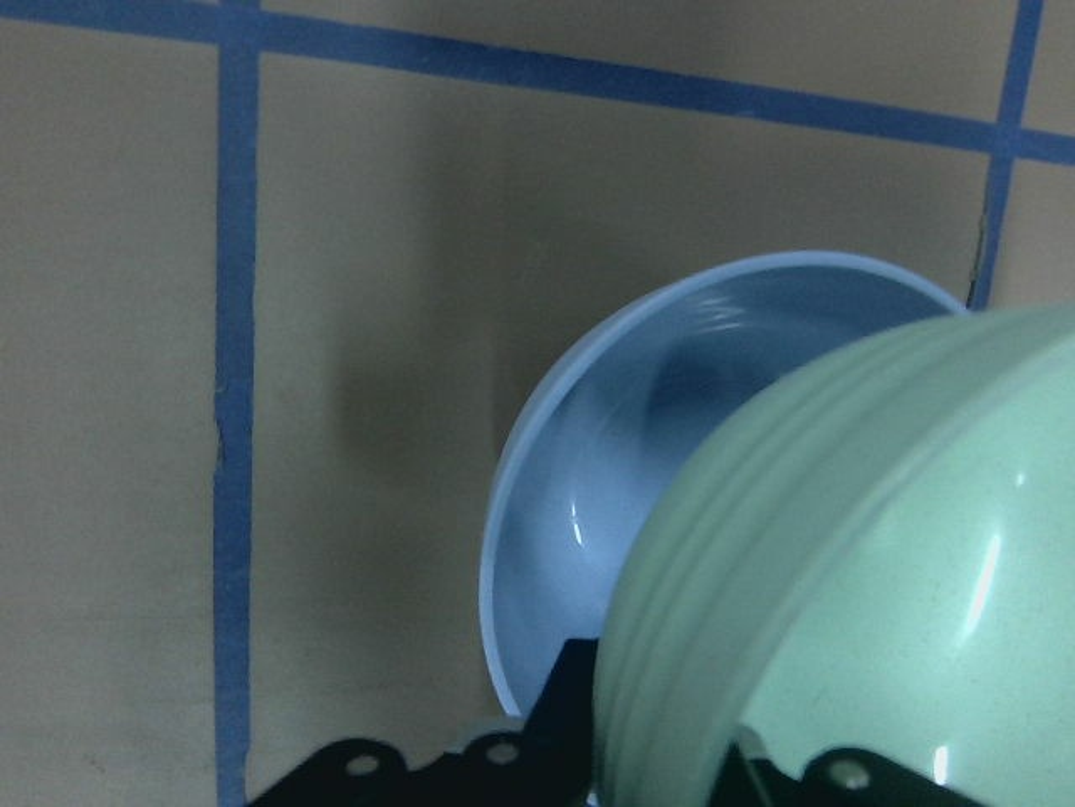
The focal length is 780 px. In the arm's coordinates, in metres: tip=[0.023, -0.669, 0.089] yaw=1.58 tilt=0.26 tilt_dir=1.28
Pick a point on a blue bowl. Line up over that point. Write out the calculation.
Blue bowl: at (590, 505)
Spot straight below the gripper: (534, 573)
Error right in the image: about 0.020 m
Error up in the image: about 0.014 m
Image right, in the arm's axes = (cos(yaw), sin(yaw)) = (cos(1.58), sin(1.58)) = (-0.009, 1.000)
Image up, in the arm's axes = (-sin(yaw), cos(yaw)) = (-1.000, -0.009)
Move = error right * image right + error up * image up = 0.020 * (-0.009, 1.000) + 0.014 * (-1.000, -0.009) = (-0.014, 0.020) m
New position = tip + move = (0.023, -0.669) + (-0.014, 0.020) = (0.009, -0.649) m
Distance to move = sqrt((-0.014)^2 + 0.020^2) = 0.024 m
Lined up already (within 0.02 m)? 0.024 >= 0.02, so no
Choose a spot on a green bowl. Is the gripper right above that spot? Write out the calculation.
Green bowl: at (872, 574)
Spot straight below the gripper: (534, 573)
Error right in the image: about 0.063 m
Error up in the image: about 0.016 m
Image right, in the arm's axes = (cos(yaw), sin(yaw)) = (cos(1.58), sin(1.58)) = (-0.009, 1.000)
Image up, in the arm's axes = (-sin(yaw), cos(yaw)) = (-1.000, -0.009)
Move = error right * image right + error up * image up = 0.063 * (-0.009, 1.000) + 0.016 * (-1.000, -0.009) = (-0.017, 0.063) m
New position = tip + move = (0.023, -0.669) + (-0.017, 0.063) = (0.006, -0.606) m
Distance to move = sqrt((-0.017)^2 + 0.063^2) = 0.065 m
Lined up (within 0.02 m)? 0.065 >= 0.02, so no
